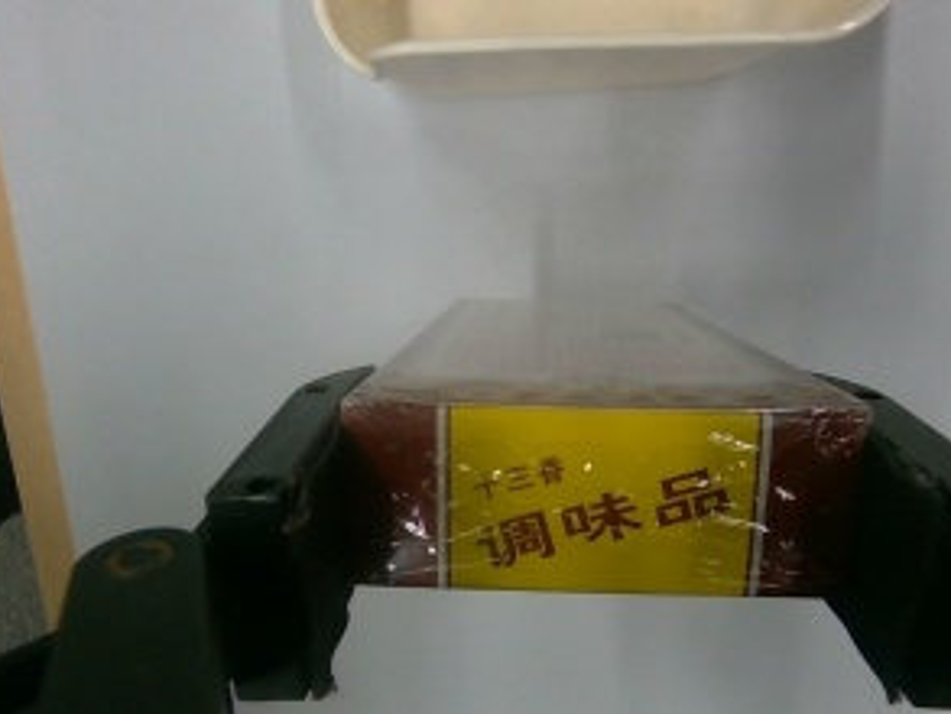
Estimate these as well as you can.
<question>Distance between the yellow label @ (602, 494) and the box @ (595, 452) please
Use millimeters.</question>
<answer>around 5 millimeters</answer>
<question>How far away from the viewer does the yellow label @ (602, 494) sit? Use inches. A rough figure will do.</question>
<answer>around 3 inches</answer>
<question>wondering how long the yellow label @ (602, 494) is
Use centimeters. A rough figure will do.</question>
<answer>around 3 centimeters</answer>
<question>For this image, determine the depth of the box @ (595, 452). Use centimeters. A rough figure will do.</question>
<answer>around 8 centimeters</answer>
